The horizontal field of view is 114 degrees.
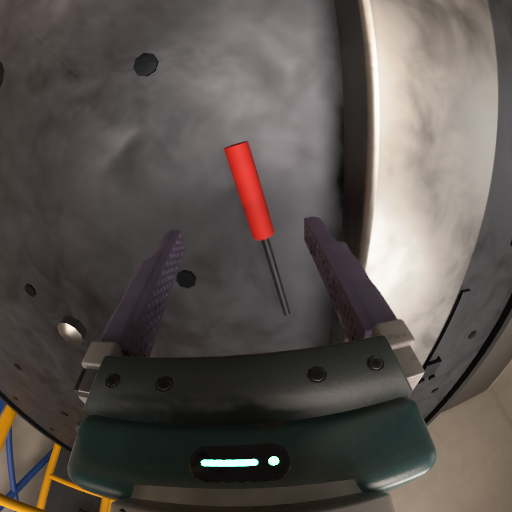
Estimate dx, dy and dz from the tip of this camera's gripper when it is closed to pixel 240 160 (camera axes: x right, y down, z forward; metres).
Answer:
(-0.004, -0.065, 0.036)

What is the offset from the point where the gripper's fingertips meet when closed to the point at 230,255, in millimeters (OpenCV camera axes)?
(-19, 14, 104)

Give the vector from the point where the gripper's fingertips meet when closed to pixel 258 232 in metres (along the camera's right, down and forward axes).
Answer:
(0.011, -0.008, 0.069)

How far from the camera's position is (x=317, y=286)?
0.980 ft

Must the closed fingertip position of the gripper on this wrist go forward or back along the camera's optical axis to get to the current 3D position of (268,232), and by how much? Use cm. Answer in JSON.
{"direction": "forward", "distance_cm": 7.2}

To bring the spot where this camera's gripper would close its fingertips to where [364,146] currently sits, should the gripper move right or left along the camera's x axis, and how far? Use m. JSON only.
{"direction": "right", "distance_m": 0.092}

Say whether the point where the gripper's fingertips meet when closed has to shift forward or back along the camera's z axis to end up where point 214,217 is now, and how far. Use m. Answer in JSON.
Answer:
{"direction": "forward", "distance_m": 0.082}

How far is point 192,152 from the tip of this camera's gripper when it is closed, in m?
0.106

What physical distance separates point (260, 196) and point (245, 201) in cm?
1.4

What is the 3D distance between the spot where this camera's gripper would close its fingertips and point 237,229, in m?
0.091

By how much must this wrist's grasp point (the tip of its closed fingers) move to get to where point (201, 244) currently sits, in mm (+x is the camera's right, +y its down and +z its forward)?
(-48, 2, 96)

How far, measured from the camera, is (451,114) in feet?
0.480

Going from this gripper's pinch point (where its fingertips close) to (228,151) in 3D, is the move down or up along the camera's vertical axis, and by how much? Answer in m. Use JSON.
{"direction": "up", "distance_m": 0.073}

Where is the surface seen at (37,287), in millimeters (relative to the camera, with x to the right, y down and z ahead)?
(-324, 47, 281)

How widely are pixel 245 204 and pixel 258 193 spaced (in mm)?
15

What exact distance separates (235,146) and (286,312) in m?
0.194

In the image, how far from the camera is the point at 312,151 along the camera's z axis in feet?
0.725

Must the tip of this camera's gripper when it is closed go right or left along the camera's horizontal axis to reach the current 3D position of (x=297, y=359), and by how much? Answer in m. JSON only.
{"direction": "right", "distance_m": 0.019}

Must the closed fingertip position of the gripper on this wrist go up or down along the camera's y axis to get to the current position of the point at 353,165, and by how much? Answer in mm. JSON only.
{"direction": "up", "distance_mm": 64}

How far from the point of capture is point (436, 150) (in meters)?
0.163
